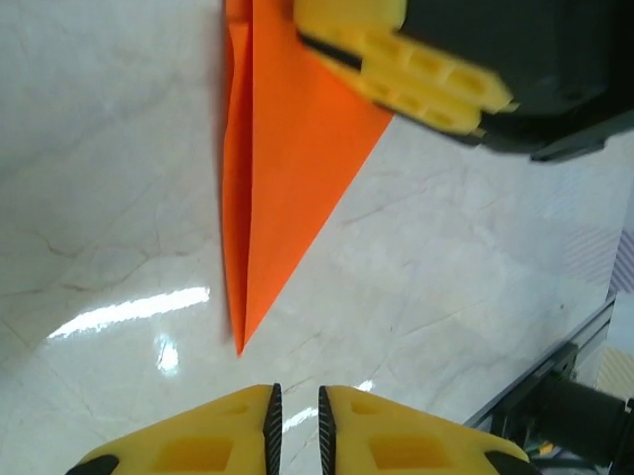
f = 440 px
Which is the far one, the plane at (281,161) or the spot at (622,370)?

That's the spot at (622,370).

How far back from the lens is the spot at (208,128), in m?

Approximately 0.121 metres.

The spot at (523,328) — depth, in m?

Around 0.369 metres.

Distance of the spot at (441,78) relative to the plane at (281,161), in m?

Roughly 0.052 metres in a straight line.

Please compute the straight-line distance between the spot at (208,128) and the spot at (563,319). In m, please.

My estimate is 0.456 metres.

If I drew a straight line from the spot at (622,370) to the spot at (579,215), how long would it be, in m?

Close to 0.379 metres.

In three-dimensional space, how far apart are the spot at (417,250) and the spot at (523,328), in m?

Roughly 0.205 metres in a straight line.

